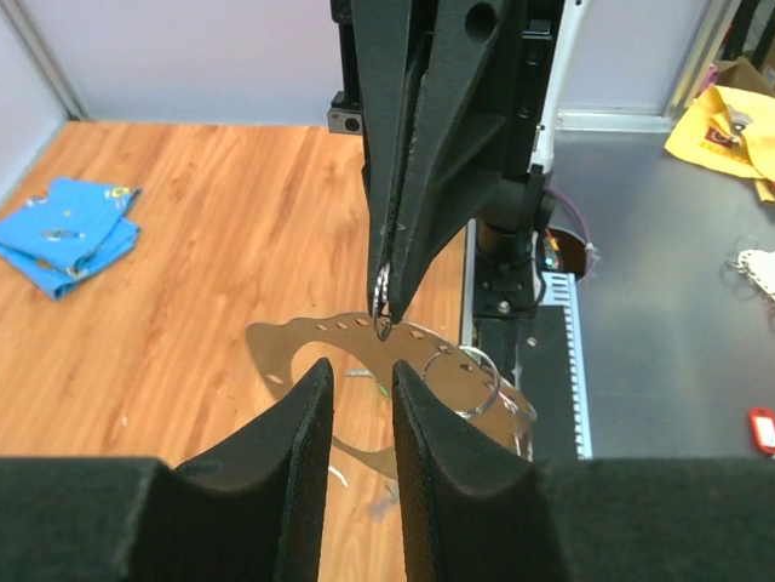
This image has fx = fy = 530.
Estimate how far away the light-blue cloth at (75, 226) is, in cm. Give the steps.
True size ≈ 18.8 cm
Opposite edges: (18, 269), (128, 188)
Size in the image = √((128 − 18)² + (269 − 188)²) = 137 px
Distance from the camera = focal length × true size ÷ size in the image = 530 × 18.8 ÷ 137 = 72.7 cm
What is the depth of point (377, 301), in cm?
14.5
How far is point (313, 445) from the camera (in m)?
0.10
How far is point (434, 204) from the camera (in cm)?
15.5
